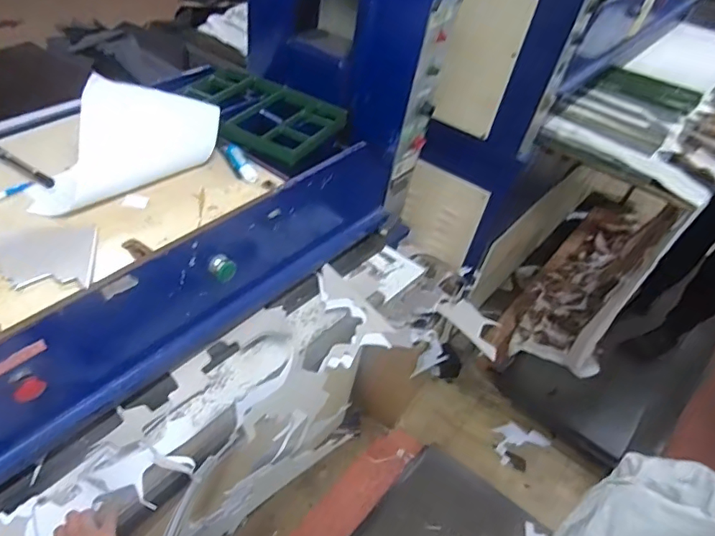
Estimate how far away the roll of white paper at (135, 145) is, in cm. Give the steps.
Opposite edges: (29, 211), (218, 108)
True size ≈ 33.2 cm
Apparent size = √((218 − 29)² + (211 − 108)²) = 215 px
Focal length ≈ 500 px
Depth = focal length × true size ÷ apparent size = 500 × 33.2 ÷ 215 = 77.2 cm
